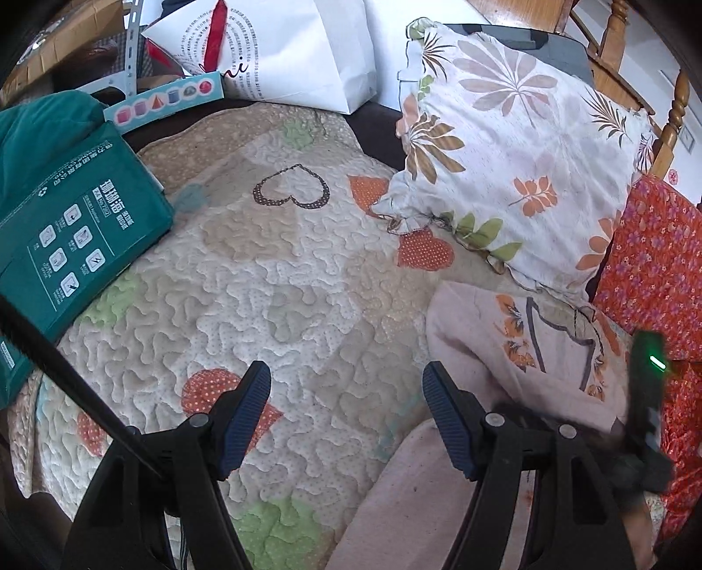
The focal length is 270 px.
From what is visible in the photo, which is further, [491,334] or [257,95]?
[257,95]

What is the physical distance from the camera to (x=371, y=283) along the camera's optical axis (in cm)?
30.0

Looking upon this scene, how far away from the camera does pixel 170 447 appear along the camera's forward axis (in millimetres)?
58

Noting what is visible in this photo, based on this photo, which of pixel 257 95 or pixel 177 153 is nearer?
pixel 177 153

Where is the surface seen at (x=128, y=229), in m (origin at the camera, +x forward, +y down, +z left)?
(0.214, -0.070, 0.236)

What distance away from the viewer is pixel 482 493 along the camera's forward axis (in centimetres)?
4.5

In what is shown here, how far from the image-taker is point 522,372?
0.796 ft

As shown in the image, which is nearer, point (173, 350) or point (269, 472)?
point (269, 472)

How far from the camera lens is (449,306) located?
31.1 centimetres

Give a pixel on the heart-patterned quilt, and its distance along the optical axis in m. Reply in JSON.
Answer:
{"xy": [272, 272], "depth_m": 0.276}

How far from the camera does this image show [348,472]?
183 mm

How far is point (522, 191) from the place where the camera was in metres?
0.313

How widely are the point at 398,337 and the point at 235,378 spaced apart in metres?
0.162

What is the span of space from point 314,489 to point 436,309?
23.0 centimetres

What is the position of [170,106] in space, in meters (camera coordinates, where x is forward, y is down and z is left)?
(0.279, -0.296, 0.280)

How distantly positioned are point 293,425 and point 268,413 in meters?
0.022

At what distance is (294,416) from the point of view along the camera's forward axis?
0.198 metres

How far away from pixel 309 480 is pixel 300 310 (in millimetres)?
156
